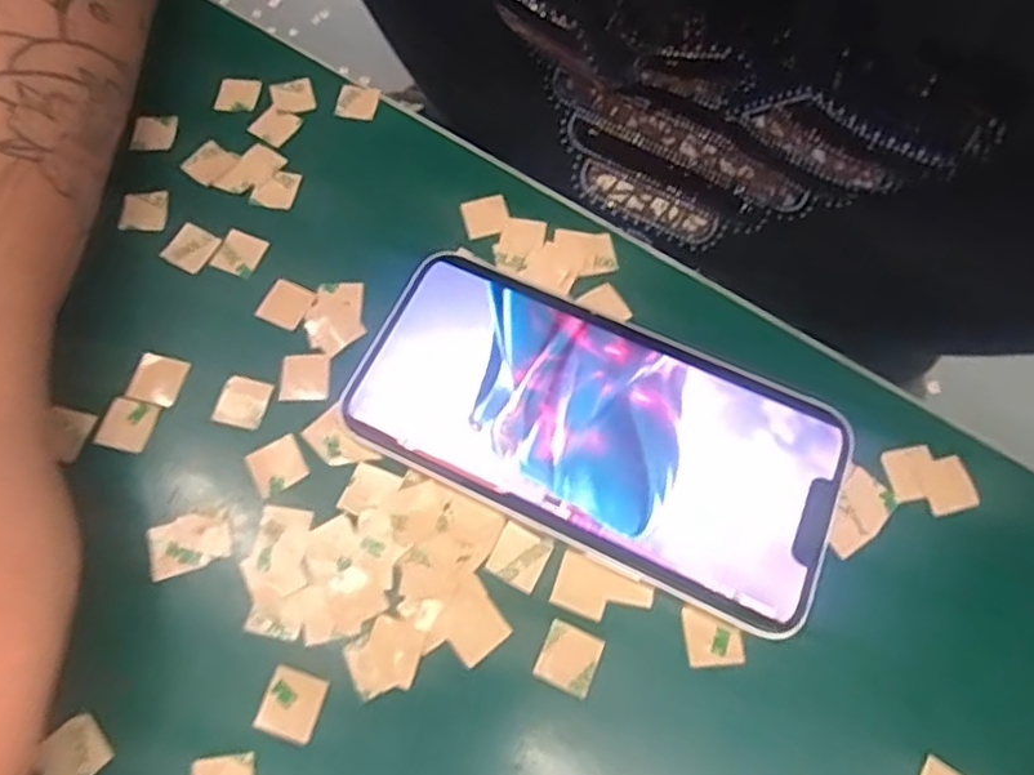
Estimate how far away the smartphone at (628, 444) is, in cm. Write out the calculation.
Opposite edges: (384, 324), (827, 542)
Actual size across the line of sight ≈ 15.1 cm
Apparent size = √((827 - 384)² + (542 - 324)²) = 494 px
Focal length ≈ 780 px
Distance = focal length · actual size / apparent size = 780 · 15.1 / 494 = 23.8 cm
